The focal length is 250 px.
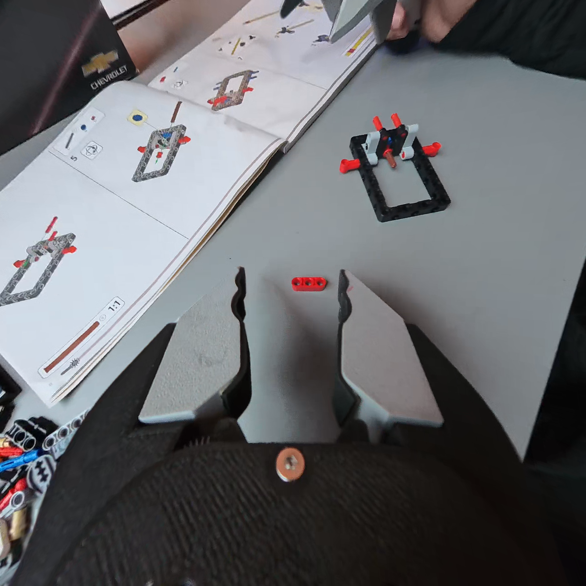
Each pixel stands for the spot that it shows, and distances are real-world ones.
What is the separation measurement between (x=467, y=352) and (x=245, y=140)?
0.791ft

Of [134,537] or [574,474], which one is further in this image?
[574,474]

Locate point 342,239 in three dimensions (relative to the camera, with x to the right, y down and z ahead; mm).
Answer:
(38, -42, 190)

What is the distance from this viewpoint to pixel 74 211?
0.211m

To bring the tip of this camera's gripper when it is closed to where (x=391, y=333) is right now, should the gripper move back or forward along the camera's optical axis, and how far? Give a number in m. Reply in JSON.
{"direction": "back", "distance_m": 0.065}

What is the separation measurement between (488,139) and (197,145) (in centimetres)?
26.6

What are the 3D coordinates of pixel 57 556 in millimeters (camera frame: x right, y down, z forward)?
(-40, 45, 42)

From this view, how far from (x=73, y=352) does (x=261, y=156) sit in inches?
7.95

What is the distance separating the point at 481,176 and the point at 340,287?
18.3 cm

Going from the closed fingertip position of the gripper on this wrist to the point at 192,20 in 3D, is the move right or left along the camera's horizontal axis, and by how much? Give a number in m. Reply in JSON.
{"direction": "left", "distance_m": 0.137}

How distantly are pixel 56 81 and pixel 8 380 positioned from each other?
28.8 centimetres

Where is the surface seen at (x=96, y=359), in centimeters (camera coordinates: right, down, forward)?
(-12.9, 4.4, 16.2)

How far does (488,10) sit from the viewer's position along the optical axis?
0.234 m

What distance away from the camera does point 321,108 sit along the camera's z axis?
244 millimetres

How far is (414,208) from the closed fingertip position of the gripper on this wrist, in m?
0.111

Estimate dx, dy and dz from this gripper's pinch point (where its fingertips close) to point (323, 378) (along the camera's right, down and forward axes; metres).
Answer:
(0.019, 0.068, 0.000)

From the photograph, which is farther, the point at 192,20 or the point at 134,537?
the point at 192,20

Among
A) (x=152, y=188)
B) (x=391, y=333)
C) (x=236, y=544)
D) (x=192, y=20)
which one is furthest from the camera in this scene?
(x=192, y=20)

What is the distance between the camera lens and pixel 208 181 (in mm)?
211

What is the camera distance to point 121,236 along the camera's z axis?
0.199 meters

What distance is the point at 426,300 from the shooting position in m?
0.168

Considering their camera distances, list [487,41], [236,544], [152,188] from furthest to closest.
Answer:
[487,41]
[152,188]
[236,544]

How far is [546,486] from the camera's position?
143mm

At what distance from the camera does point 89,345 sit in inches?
6.50

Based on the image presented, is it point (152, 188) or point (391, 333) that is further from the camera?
point (152, 188)

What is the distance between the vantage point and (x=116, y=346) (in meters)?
0.167

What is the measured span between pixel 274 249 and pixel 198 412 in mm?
142
